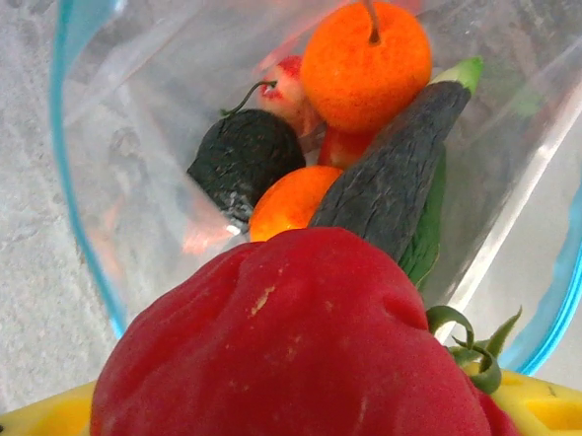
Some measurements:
> If the camera faces along -z, as in OpenGL, which would have the smaller z coordinate, the small red fruit at (286, 99) or the cucumber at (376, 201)?
The small red fruit.
> If the camera were pointing due north, would the small red fruit at (286, 99) be west or east of the cucumber?
West.
> Suppose a tracker confused the two and placed the cucumber at the small red fruit at (286, 99)'s location. In the image, is its error toward the right or left?
Left.
> If y counts upward from the bottom of the image, does max(y of the small red fruit at (286, 99), y of the cucumber) equal the y of the small red fruit at (286, 99)?
Yes.
> When painting this scene from back to front, would the cucumber be painted before the red pepper at (292, 359)?
Yes.
> Working up from the photo's lower edge, would the red pepper at (292, 359) be met later than the cucumber?
No.
